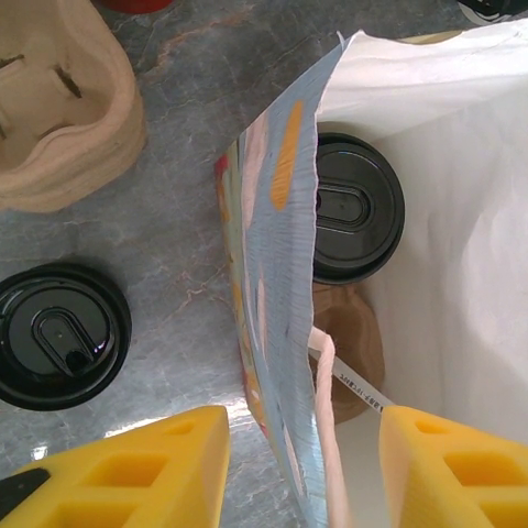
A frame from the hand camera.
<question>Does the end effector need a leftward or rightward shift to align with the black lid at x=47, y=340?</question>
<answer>left</answer>
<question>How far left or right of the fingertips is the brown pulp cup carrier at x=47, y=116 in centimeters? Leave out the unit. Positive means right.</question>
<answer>-14.4</answer>
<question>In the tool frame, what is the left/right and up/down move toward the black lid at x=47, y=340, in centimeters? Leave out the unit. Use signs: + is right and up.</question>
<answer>[-16.7, -9.5]</answer>
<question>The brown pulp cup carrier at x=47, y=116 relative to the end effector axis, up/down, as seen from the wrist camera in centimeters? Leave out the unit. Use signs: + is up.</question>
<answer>+4.3</answer>
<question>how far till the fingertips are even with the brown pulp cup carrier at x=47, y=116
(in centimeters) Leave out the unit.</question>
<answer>18.0</answer>
